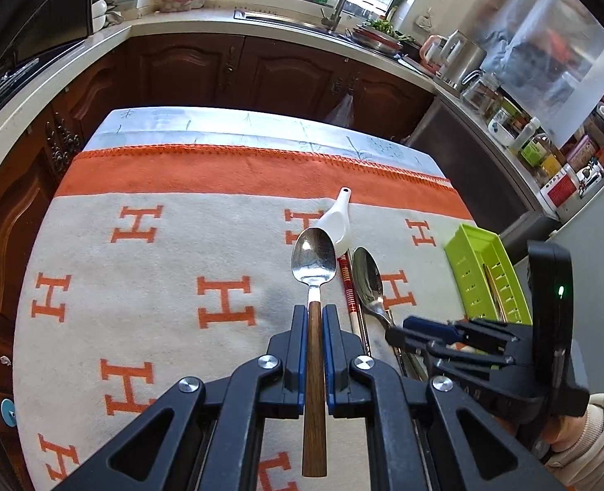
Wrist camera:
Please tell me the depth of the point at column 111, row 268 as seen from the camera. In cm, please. around 17.6cm
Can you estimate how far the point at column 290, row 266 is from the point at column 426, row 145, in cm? around 90.5cm
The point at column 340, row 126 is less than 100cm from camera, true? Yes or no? yes
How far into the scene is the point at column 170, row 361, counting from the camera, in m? around 0.157m
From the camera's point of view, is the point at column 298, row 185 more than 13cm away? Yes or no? yes
